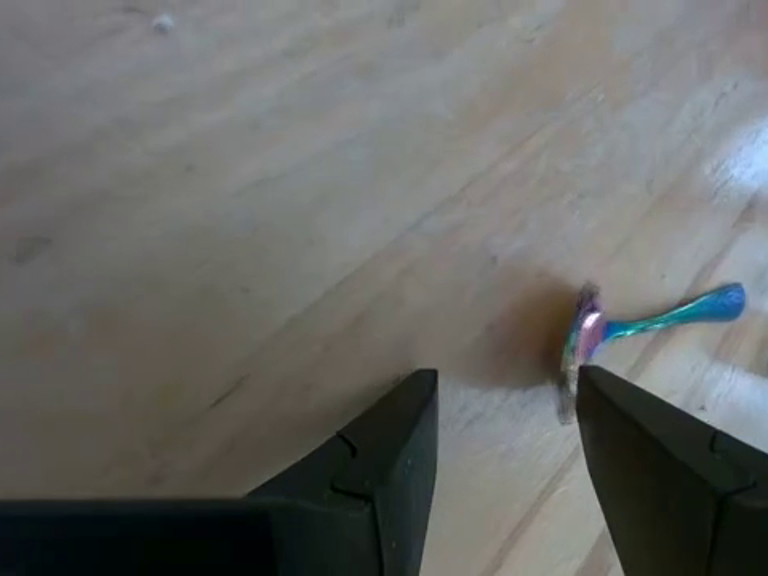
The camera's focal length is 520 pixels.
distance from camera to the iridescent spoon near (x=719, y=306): 21.3 cm.
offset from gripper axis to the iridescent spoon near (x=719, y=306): Right 9.8 cm, down 2.2 cm.
